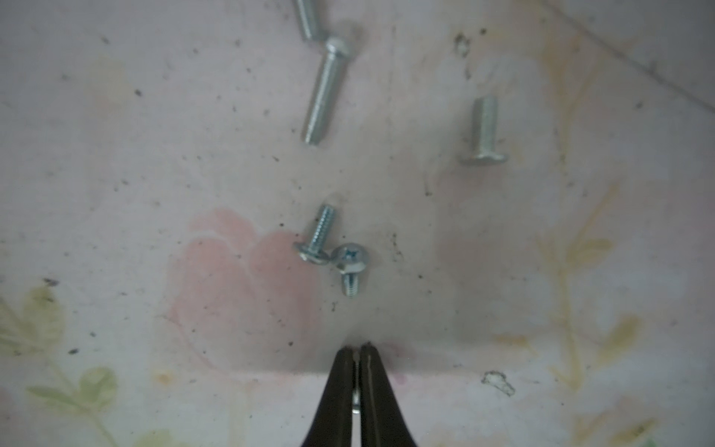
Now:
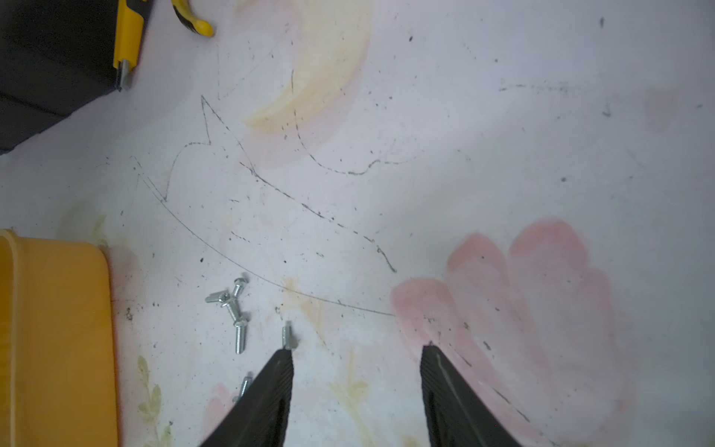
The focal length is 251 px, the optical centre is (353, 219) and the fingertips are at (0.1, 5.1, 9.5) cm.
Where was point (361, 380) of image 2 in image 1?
[603, 237]
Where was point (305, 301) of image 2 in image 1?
[562, 41]
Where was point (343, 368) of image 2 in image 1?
[579, 214]
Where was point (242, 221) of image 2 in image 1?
out of view
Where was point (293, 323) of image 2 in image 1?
[500, 96]
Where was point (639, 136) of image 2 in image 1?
out of view
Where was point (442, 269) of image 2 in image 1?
out of view
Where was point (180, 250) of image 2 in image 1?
out of view
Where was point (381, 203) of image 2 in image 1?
out of view
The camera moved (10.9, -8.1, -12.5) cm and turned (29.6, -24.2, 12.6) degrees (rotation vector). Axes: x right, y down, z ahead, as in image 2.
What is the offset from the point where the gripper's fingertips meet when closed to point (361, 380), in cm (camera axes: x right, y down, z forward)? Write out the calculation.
Same point in image 1: (603, 237)
Lens distortion: small
With the camera's turn undone = (603, 237) rotated by (-29.6, 24.2, -12.6) degrees = (1159, 331)
Disparity in x = 1159 - 361 = 798 px
Pixels from centre = 1159 - 353 = 806 px
Depth = (focal length × move right - pixels from centre × move ahead) / disparity = (251 × 10.9 - 806 × (-12.5)) / 798 = (2735.9 - (-10075)) / 798 = 12810.9 / 798 = 16.1 cm
Right of the camera ≈ 0.5 cm
Down from the camera ≈ 9.7 cm
Offset = (right, down, depth) - fingertips = (0.5, 9.7, 16.1) - (0.1, 5.1, 9.5) = (0.4, 4.6, 6.6) cm
If I closed now, would that point be between the fingertips? no
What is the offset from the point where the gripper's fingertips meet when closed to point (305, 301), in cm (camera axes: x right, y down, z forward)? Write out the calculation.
Same point in image 1: (562, 41)
Lens distortion: small
With the camera's turn undone = (562, 41) rotated by (-29.6, 24.2, -12.6) degrees = (672, 97)
Disparity in x = 672 - 305 = 367 px
Pixels from centre = 672 - 353 = 319 px
Depth = (focal length × move right - pixels from centre × move ahead) / disparity = (251 × 10.9 - 319 × (-12.5)) / 367 = (2735.9 - (-3987.5)) / 367 = 6723.4 / 367 = 18.3 cm
Right of the camera ≈ -3.5 cm
Down from the camera ≈ 5.6 cm
Offset = (right, down, depth) - fingertips = (-3.5, 5.6, 18.3) - (0.1, 5.1, 9.5) = (-3.6, 0.5, 8.8) cm
If I closed now, would that point be between the fingertips? no
